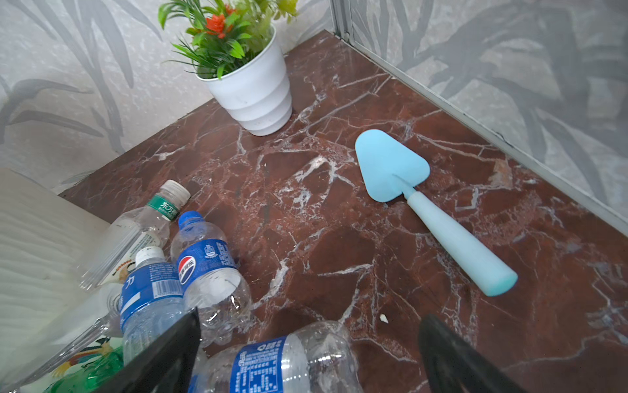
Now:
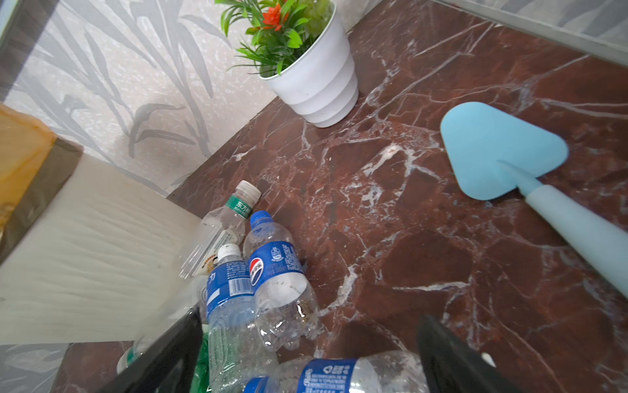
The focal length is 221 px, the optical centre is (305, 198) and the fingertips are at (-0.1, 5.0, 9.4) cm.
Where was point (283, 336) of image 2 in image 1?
[216, 328]
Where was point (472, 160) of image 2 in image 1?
[375, 173]
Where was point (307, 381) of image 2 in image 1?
[242, 361]
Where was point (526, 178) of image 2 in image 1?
[408, 187]
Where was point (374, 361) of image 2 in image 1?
[300, 333]
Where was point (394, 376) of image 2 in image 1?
[316, 343]
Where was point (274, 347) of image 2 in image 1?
[206, 342]
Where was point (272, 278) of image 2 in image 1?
[206, 273]
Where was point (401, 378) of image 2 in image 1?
[322, 343]
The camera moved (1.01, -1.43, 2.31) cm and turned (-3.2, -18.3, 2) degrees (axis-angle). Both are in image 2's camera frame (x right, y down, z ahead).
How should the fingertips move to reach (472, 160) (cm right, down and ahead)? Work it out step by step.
In image 1: (375, 173)
Lens distortion: small
Corrected for the turn = (375, 173) rotated by (3.2, 18.3, -2) degrees = (465, 150)
Parallax in y = 150 - 160 = -10 px
Pixels from centre = 150 - 198 = -48 px
Depth = (focal length * move down - pixels from centre * move ahead) / parallax = (221 * (-1.43) - (-48) * 2.31) / (-10) = (-316.03 - (-110.88)) / (-10) = -205.15 / (-10) = 20.5 cm
Right of the camera: about 15.5 cm
Down from the camera: about -3.3 cm
Offset = (right, down, depth) - fingertips = (15.5, -3.3, 20.5) - (-0.1, 5.0, 9.4) = (15.6, -8.3, 11.1) cm
Between the fingers? no
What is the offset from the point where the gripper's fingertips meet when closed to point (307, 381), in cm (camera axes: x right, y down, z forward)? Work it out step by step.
In image 1: (242, 361)
Lens distortion: small
Corrected for the turn = (242, 361) rotated by (3.2, 18.3, -2) degrees = (320, 339)
Parallax in y = 339 - 381 = -42 px
Pixels from centre = 339 - 198 = 141 px
Depth = (focal length * move down - pixels from centre * move ahead) / parallax = (221 * (-1.43) - 141 * 2.31) / (-42) = (-316.03 - 325.71) / (-42) = -641.74 / (-42) = 15.3 cm
Right of the camera: about 0.1 cm
Down from the camera: about 11.9 cm
Offset = (right, down, depth) - fingertips = (0.1, 11.9, 15.3) - (-0.1, 5.0, 9.4) = (0.2, 6.9, 5.9) cm
Between the fingers? no
